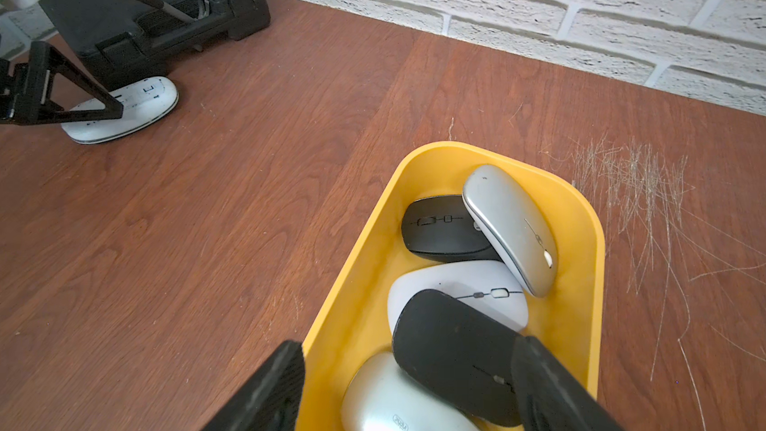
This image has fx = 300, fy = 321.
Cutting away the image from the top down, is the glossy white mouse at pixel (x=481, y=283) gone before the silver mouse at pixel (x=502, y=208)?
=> no
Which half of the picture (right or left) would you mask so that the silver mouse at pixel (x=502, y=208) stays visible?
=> left
